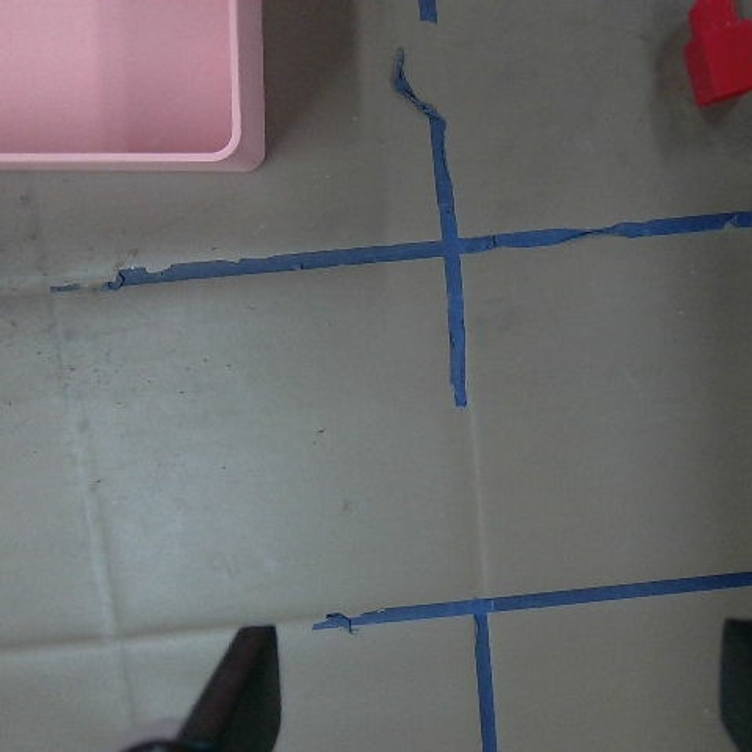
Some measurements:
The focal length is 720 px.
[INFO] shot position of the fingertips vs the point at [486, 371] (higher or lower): lower
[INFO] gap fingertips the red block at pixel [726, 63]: 38.1 centimetres
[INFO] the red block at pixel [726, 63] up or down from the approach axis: up
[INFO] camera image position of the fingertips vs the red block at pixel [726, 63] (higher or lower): lower
